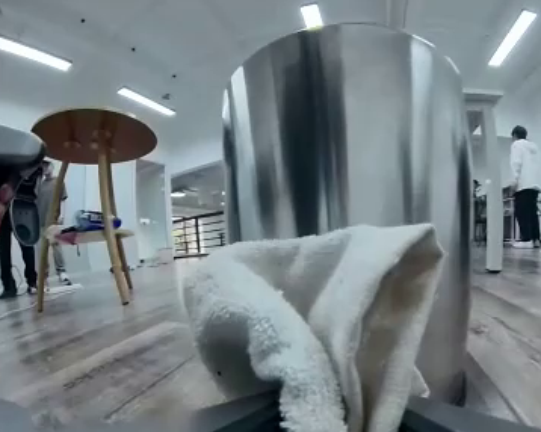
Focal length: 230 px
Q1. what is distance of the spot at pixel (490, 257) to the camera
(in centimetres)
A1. It's 63.2 centimetres away.

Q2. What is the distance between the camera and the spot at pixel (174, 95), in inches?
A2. The spot at pixel (174, 95) sits about 197.9 inches away.

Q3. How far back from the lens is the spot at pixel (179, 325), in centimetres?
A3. It's 47.9 centimetres away.

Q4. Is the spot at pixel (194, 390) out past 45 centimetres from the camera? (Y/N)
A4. N

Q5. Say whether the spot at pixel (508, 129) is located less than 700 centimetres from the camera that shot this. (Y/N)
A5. Y

